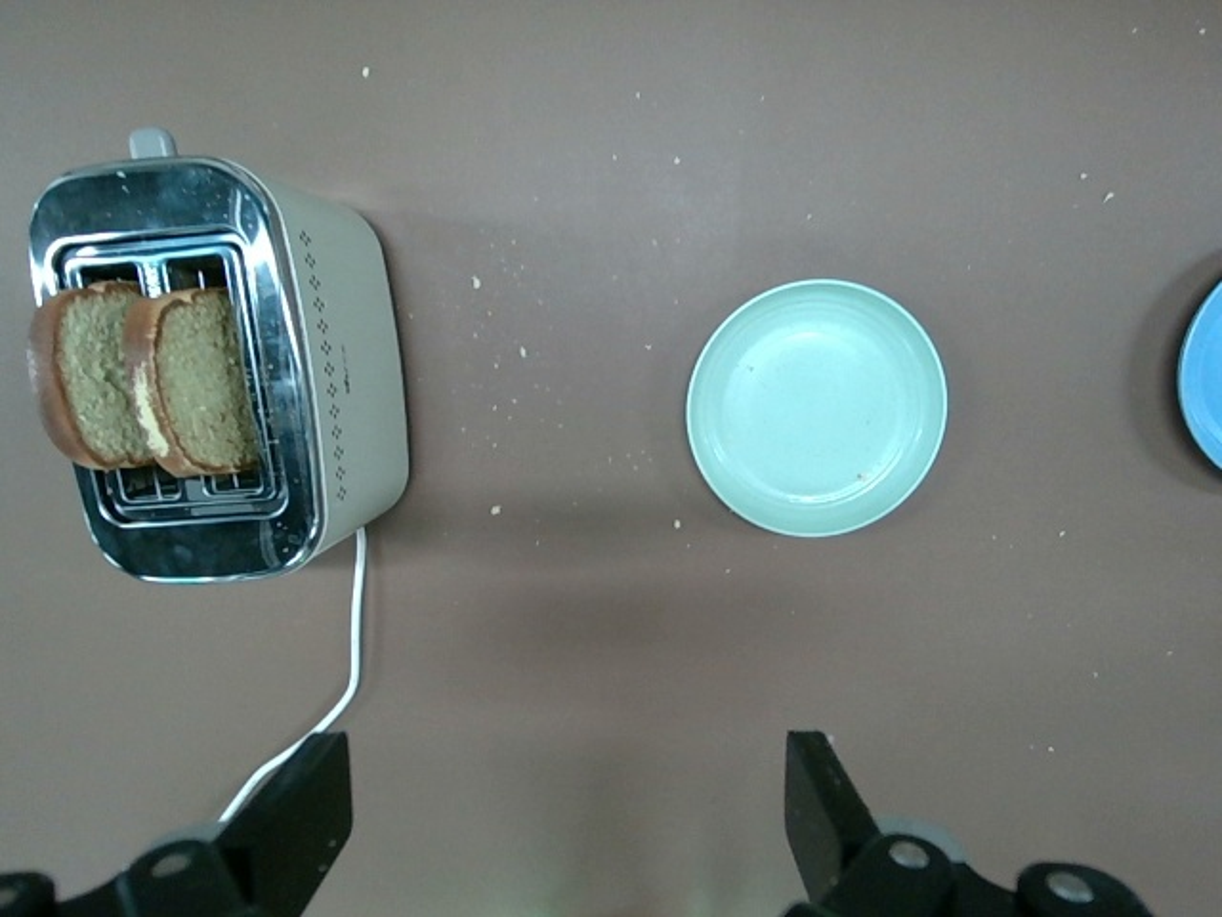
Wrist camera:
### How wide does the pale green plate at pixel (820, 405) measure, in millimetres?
198mm

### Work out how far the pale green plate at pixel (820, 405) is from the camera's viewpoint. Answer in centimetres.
58.1cm

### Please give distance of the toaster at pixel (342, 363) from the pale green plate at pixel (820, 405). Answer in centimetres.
35.3cm

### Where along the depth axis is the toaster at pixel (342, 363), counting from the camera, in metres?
0.476m

